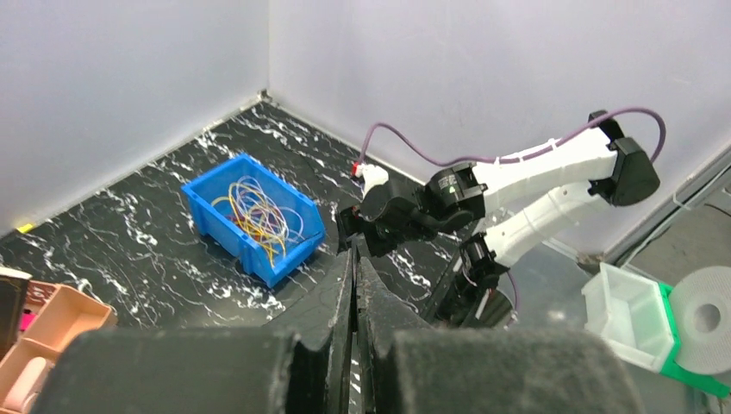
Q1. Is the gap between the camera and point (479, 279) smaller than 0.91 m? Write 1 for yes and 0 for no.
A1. 1

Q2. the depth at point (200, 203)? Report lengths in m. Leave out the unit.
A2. 0.677

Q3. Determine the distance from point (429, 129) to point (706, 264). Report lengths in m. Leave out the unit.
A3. 2.231

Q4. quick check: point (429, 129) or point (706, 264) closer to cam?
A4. point (429, 129)

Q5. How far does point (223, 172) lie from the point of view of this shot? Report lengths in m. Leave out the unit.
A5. 0.750

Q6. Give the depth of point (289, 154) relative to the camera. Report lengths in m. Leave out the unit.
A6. 0.974

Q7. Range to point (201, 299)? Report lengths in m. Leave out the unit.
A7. 0.669

